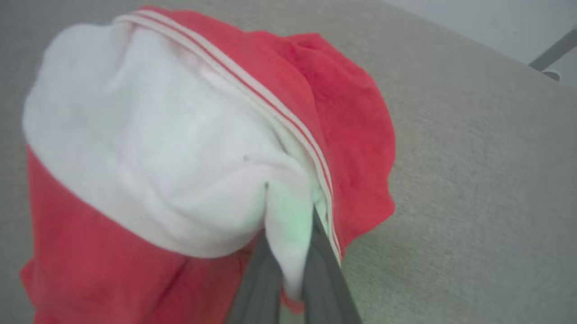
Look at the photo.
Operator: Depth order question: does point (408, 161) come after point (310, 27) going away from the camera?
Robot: no
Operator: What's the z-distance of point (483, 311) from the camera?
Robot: 5.8 in
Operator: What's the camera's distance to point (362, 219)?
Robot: 6.3 in
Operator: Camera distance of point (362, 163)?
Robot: 6.5 in
